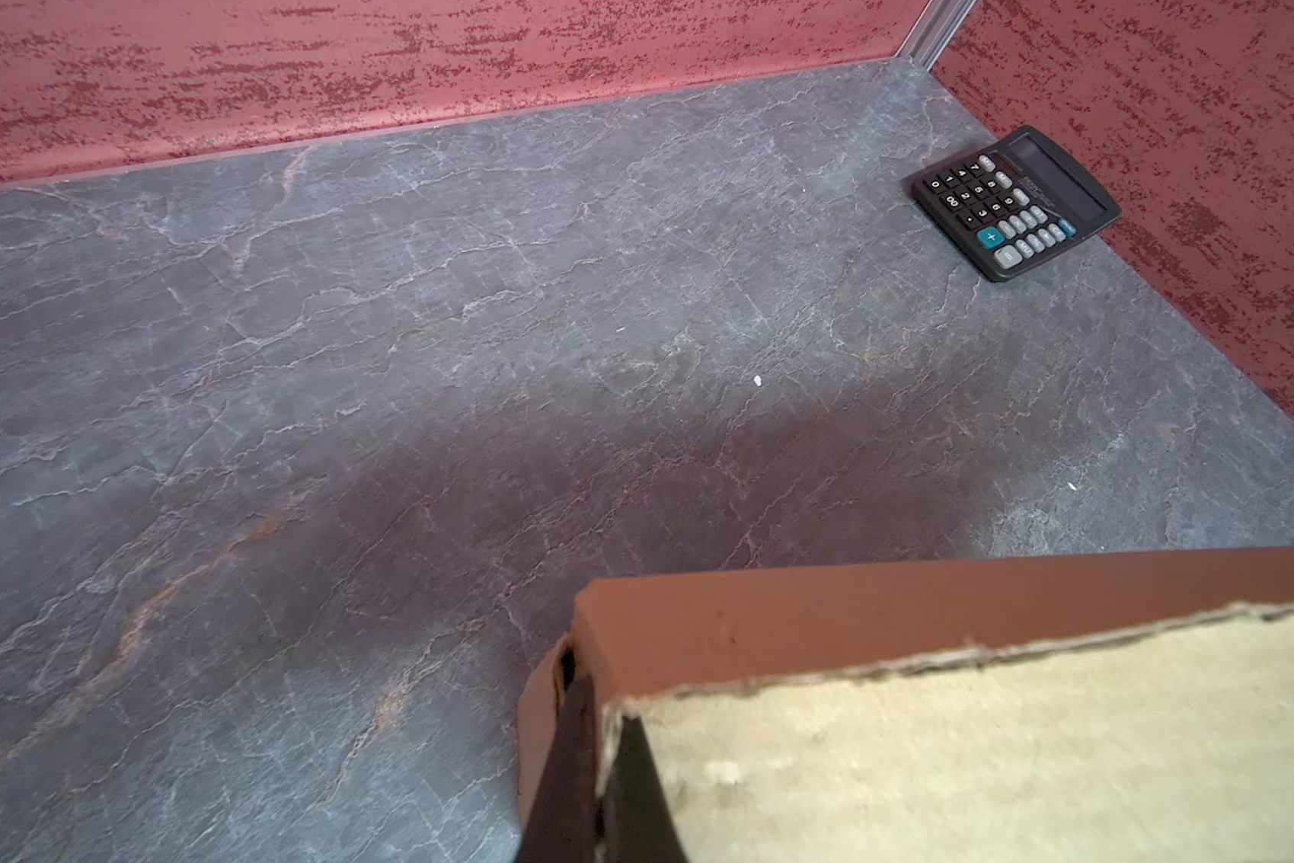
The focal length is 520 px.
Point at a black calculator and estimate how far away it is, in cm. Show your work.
Position in the image: (1017, 202)
Endpoints: (984, 148), (1048, 259)
Apparent span = √((1048 - 984)² + (259 - 148)²) = 128 px
Physical span ≈ 12.2 cm
Distance from the camera = focal length · physical span / apparent span = 520 · 12.2 / 128 = 49.6 cm
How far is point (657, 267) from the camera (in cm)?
38.0
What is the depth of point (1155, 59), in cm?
48.8
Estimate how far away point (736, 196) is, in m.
0.433
